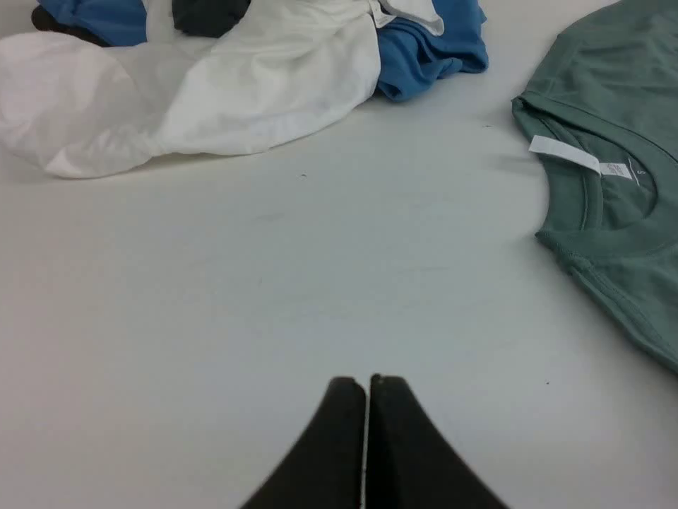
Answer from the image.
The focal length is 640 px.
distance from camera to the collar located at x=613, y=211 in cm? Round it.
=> 38
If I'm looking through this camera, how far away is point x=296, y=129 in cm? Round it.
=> 45
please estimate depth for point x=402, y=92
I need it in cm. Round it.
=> 47
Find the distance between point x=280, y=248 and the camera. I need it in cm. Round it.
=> 36
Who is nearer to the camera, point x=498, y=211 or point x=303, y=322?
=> point x=303, y=322
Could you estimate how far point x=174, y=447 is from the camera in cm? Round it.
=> 27
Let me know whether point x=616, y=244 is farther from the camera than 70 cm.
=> No.
